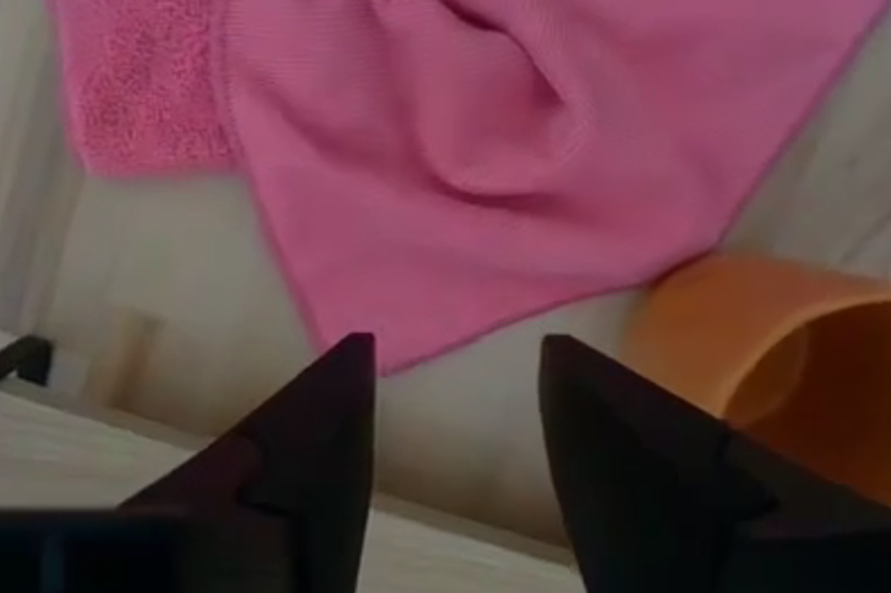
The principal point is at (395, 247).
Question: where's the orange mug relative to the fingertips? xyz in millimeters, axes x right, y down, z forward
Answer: (147, 22, 143)

